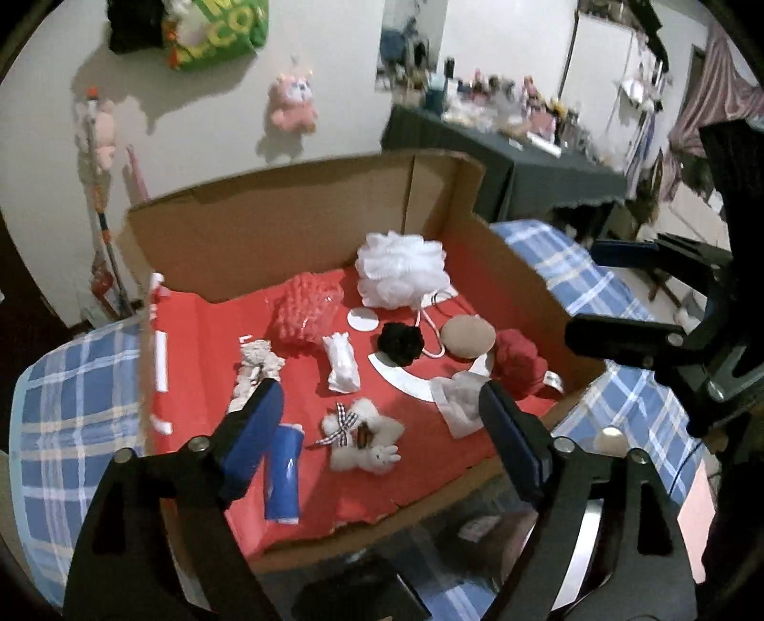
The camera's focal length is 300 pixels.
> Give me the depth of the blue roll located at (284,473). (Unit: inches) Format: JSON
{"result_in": 7.0}
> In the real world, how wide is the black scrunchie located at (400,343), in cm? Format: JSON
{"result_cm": 4.2}
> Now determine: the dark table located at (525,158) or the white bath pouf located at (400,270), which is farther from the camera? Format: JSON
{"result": "dark table"}
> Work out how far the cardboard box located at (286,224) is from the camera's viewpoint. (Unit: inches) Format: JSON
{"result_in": 10.6}
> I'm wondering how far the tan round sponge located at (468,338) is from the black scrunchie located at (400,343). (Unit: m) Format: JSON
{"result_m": 0.074}
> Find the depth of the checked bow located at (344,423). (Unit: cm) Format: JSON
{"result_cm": 20.9}
